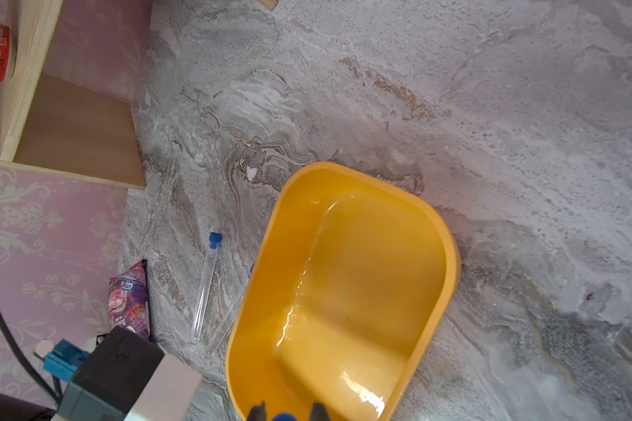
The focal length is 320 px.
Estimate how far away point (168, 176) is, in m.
0.570
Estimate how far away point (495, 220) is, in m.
0.241
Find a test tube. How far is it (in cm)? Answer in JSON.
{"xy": [213, 236], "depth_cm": 45.4}
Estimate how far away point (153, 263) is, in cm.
59.1
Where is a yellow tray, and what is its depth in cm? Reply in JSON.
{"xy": [357, 268], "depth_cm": 31.0}
